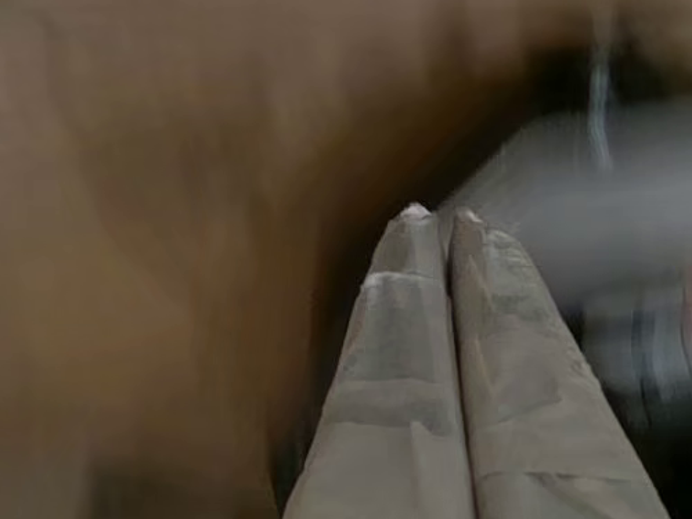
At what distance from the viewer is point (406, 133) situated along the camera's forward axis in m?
0.80

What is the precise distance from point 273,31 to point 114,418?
42.9cm

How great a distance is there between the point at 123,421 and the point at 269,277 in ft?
0.72

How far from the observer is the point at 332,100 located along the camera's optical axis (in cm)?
77.2

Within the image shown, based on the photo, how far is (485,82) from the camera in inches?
30.52

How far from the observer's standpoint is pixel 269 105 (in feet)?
2.51

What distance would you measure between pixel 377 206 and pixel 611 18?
0.26 meters

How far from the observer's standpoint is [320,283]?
851 millimetres

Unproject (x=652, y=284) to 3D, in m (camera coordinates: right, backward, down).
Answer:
(0.203, -0.590, 0.017)

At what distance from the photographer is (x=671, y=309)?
602 millimetres

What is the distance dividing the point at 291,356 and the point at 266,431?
9.4cm

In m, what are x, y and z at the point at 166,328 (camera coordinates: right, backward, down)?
(-0.171, -0.868, 0.067)

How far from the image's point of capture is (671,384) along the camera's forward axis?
0.63m

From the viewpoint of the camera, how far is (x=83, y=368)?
88.2 centimetres

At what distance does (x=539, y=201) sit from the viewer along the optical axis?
555 millimetres

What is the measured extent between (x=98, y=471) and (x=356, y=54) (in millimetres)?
508

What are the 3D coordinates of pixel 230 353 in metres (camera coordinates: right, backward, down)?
(-0.113, -0.893, 0.094)

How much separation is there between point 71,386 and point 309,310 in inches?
9.76
